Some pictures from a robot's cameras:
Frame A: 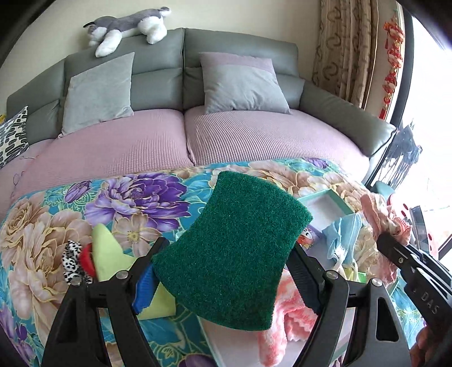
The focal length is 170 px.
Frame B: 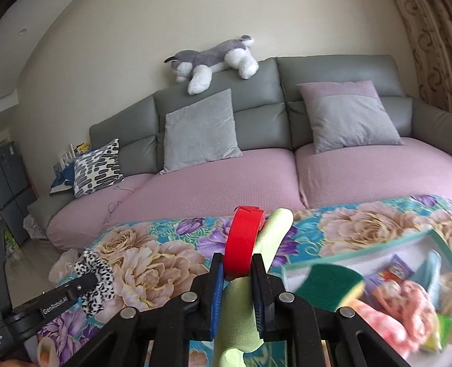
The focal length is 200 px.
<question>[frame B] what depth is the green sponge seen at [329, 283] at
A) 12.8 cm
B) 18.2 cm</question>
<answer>B</answer>
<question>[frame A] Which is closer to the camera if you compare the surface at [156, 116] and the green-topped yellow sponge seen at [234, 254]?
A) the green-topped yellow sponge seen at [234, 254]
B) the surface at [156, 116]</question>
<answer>A</answer>
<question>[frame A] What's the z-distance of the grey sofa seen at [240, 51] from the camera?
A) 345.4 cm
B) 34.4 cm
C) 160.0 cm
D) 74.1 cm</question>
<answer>D</answer>
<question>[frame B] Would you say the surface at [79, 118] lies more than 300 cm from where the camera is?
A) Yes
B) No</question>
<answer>B</answer>
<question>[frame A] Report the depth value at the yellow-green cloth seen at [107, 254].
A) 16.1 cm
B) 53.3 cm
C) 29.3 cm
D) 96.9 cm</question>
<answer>A</answer>
